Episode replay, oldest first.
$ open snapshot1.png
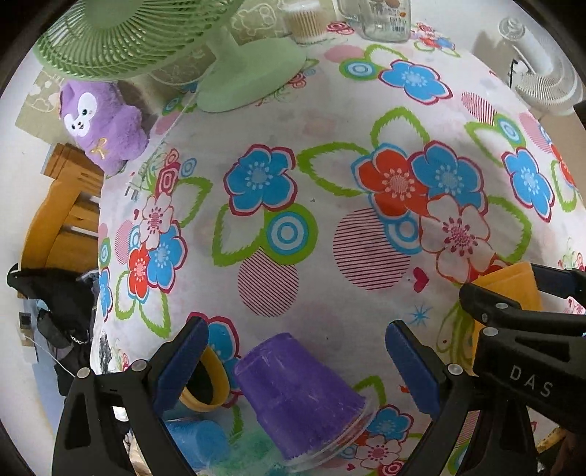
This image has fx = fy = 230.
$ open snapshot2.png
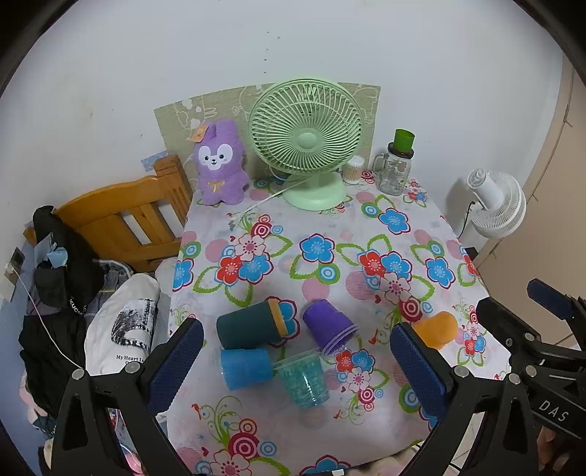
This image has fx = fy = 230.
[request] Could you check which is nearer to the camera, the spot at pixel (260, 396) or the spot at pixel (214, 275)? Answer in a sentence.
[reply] The nearer one is the spot at pixel (260, 396).
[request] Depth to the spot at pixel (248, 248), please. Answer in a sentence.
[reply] Its depth is about 0.502 m.
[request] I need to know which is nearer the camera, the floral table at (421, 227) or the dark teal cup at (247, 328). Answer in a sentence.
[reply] The closer one is the dark teal cup.
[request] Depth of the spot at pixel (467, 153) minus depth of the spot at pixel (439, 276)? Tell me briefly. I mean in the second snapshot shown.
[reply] Looks like 0.209 m.
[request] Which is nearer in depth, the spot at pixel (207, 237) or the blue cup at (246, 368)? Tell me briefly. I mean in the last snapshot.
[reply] Looks like the blue cup at (246, 368).
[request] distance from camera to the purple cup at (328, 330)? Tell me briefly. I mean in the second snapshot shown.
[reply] Roughly 0.323 m from the viewpoint.
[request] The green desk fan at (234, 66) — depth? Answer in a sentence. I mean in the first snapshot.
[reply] Its depth is about 0.223 m.
